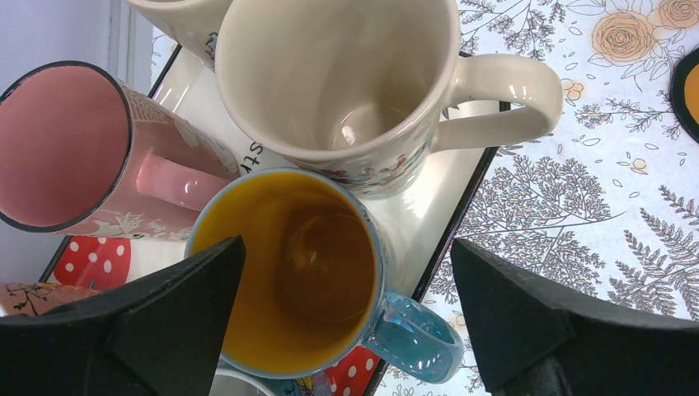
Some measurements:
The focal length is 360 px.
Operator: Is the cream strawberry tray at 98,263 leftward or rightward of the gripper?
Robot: left
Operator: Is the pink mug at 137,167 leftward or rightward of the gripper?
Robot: left
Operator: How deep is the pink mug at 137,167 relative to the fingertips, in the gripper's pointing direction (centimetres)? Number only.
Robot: 3.6
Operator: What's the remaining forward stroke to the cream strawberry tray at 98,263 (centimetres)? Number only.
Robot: 6.3
